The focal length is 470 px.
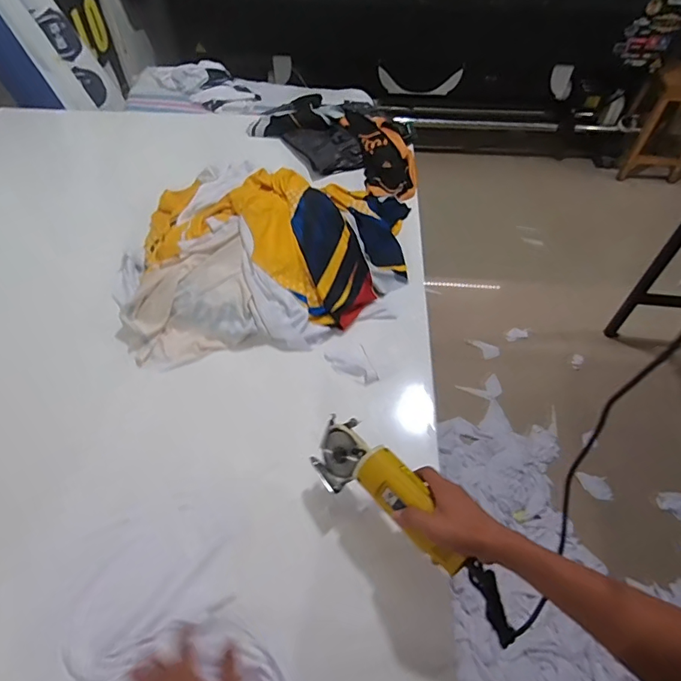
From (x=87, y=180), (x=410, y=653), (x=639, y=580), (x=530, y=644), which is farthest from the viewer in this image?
(x=87, y=180)

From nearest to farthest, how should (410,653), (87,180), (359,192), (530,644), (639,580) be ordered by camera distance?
1. (410,653)
2. (359,192)
3. (530,644)
4. (639,580)
5. (87,180)

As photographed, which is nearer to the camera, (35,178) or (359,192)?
(359,192)

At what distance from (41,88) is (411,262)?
1421mm

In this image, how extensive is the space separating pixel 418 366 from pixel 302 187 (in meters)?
0.452

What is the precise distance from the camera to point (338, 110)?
136.6 cm

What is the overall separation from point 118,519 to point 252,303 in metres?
0.412

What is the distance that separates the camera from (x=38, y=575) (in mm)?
626

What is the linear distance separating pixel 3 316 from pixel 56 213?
39.9cm

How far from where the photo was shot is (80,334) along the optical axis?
166.2 cm

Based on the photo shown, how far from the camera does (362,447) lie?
0.659 m

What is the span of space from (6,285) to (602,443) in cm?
209.6

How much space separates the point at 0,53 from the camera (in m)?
1.474

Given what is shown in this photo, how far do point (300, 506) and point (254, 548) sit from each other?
8.4 cm

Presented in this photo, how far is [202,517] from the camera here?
0.683 meters

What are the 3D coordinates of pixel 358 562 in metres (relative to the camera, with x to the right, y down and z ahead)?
(0.024, 0.306, 0.652)

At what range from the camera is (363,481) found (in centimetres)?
62.9

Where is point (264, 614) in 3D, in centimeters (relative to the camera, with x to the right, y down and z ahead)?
(-9.9, 35.3, 61.0)

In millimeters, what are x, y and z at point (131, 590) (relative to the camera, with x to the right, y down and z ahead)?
(-275, 330, 624)

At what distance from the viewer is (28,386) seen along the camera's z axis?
1.481 m

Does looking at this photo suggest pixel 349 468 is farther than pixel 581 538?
No

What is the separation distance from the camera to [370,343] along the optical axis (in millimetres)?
884

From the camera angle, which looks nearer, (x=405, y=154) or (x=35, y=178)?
(x=405, y=154)
